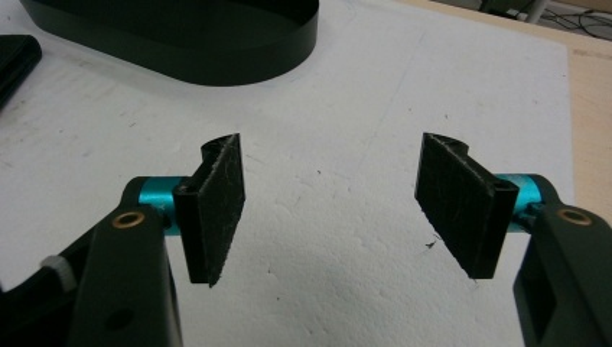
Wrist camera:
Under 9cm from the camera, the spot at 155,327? Yes
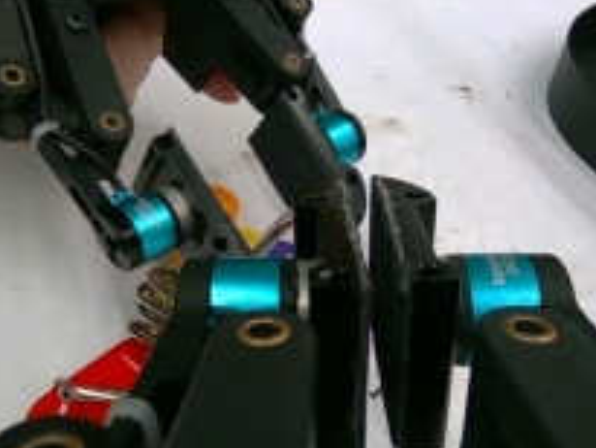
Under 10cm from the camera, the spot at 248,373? Yes
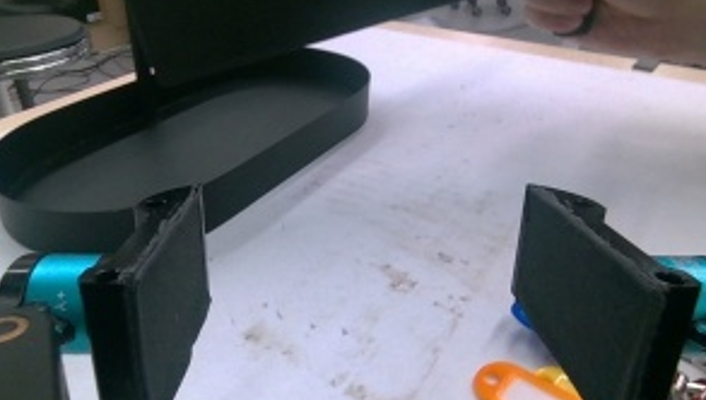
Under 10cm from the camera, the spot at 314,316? No
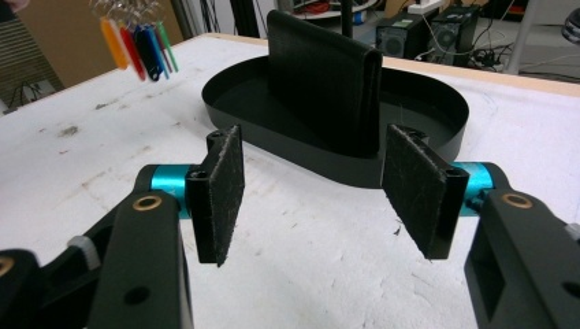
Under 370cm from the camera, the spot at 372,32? Yes
